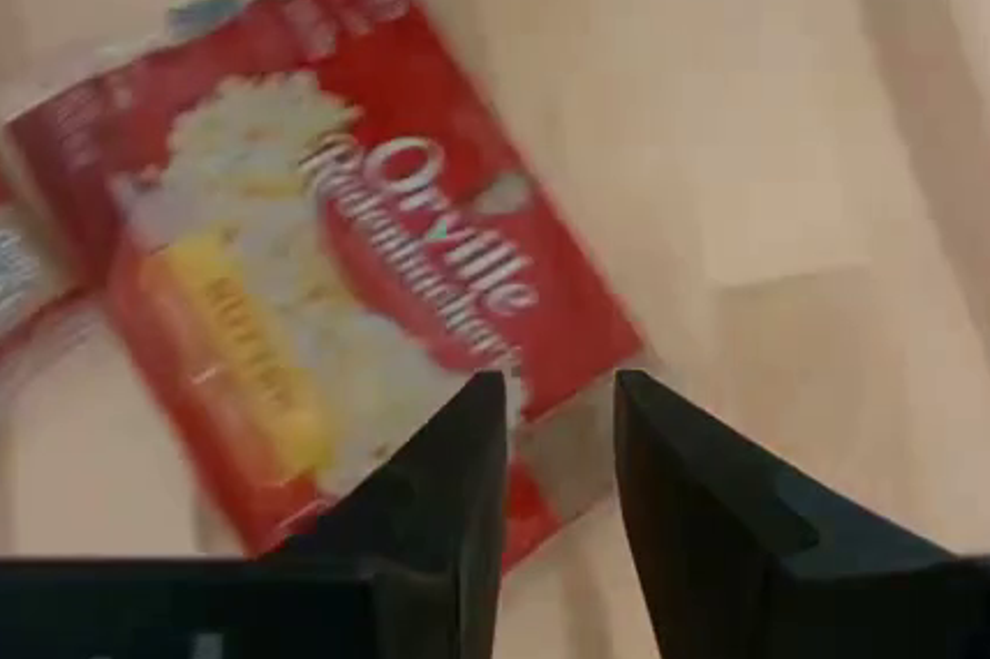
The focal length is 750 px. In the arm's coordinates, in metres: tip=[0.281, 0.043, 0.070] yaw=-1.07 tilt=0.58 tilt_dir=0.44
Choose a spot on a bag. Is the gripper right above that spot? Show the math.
Bag: pixel (341, 290)
Where the gripper would land: (529, 414)
Error right in the image ≈ -0.045 m
Error up in the image ≈ 0.028 m
Image right, in the arm's axes = (cos(yaw), sin(yaw)) = (cos(-1.07), sin(-1.07)) = (0.480, -0.877)
Image up, in the arm's axes = (-sin(yaw), cos(yaw)) = (0.877, 0.480)
Move = error right × image right + error up × image up = -0.045 × (0.480, -0.877) + 0.028 × (0.877, 0.480) = (0.003, 0.053) m
Target = tip + move = (0.281, 0.043) + (0.003, 0.053) = (0.284, 0.096) m
Distance to move = √(0.003² + 0.053²) = 0.053 m
Lined up (within 0.02 m)? 0.053 ≥ 0.02, so no
